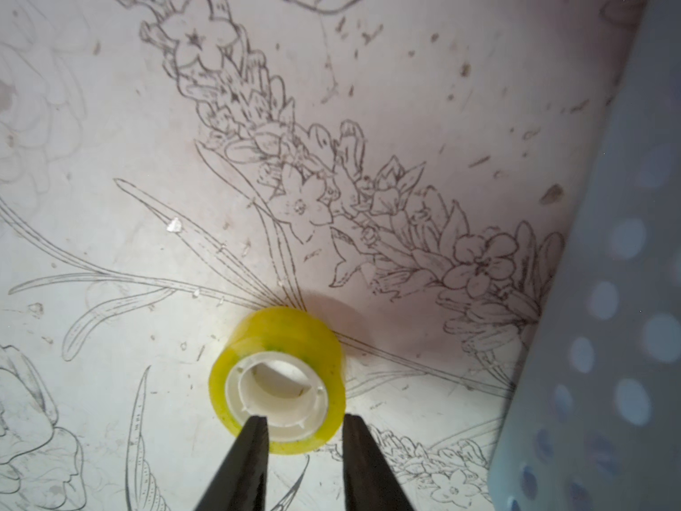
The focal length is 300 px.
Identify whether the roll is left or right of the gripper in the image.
Left.
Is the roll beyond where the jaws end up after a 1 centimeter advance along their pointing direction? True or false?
True.
